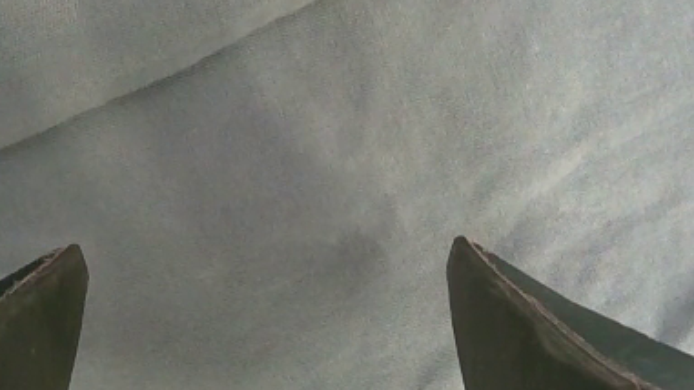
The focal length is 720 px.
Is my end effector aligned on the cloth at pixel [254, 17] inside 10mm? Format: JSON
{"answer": false}

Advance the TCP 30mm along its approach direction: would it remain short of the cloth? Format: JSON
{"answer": true}

